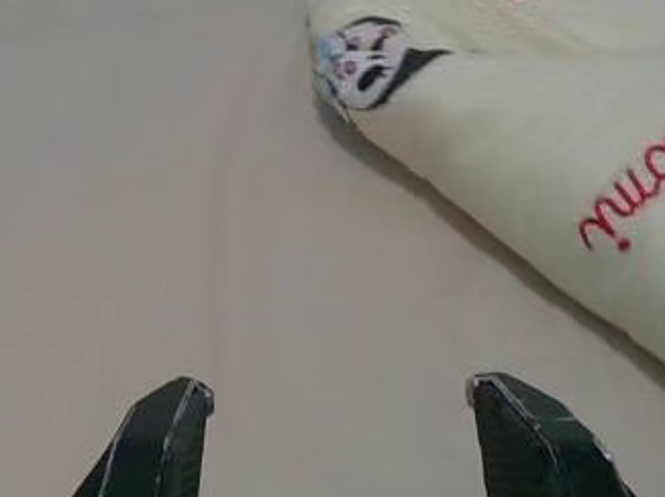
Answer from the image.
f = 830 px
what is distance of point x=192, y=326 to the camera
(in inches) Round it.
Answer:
20 inches
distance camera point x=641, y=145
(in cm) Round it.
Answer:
48 centimeters
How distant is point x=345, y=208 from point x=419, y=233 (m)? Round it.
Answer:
0.05 meters
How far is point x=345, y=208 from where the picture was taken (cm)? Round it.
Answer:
58 centimeters
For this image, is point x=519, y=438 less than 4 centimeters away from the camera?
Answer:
no
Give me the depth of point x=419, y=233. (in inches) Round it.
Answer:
22 inches
